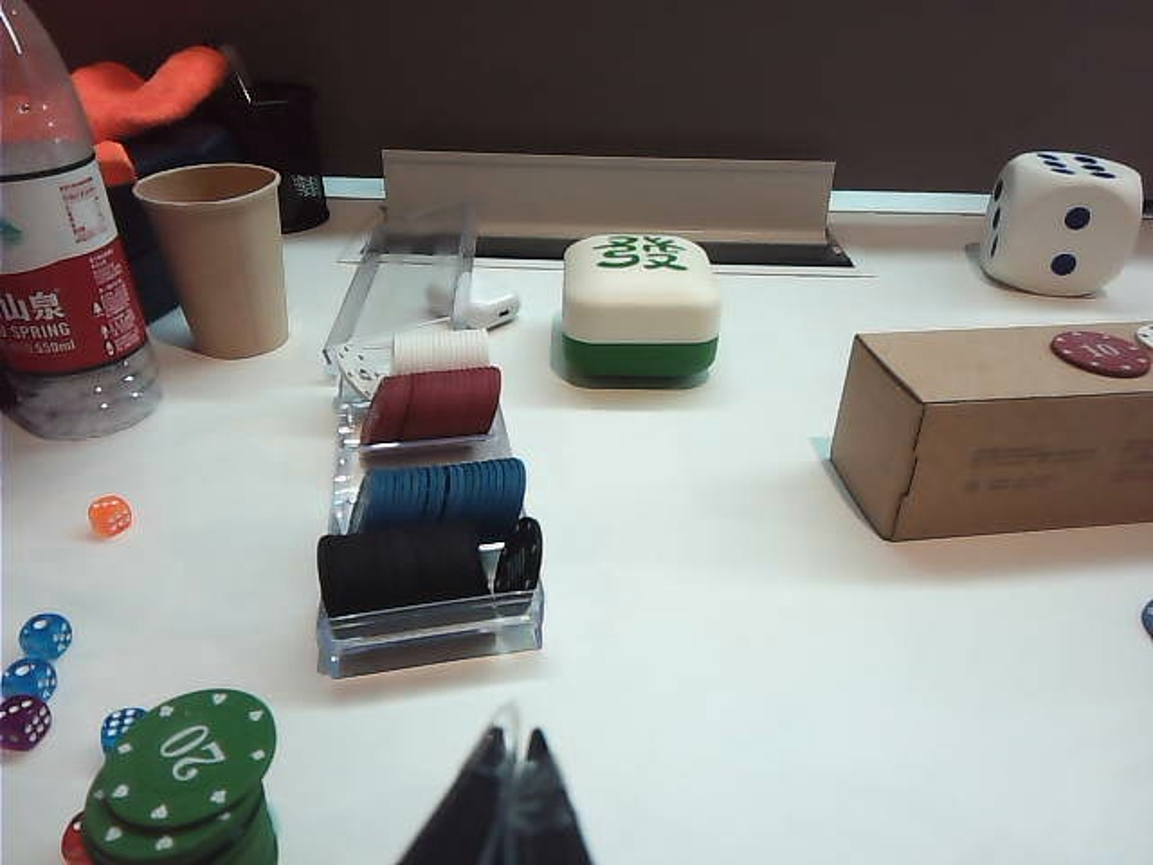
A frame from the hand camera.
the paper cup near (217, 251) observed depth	435 millimetres
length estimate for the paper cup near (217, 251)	108 millimetres
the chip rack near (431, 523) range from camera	295 millimetres
